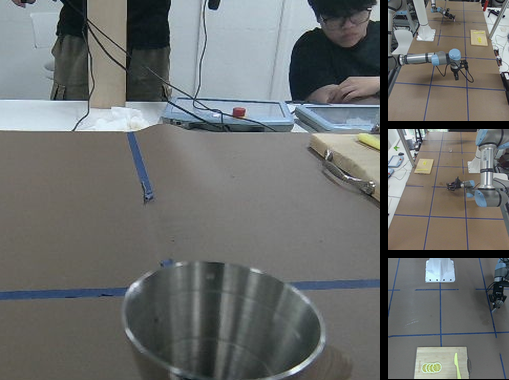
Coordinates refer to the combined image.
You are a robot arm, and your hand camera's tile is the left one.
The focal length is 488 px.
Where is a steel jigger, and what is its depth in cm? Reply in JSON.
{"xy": [223, 342], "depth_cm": 14.2}
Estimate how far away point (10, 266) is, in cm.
35.9
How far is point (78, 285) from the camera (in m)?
0.34
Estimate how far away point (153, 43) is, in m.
1.53
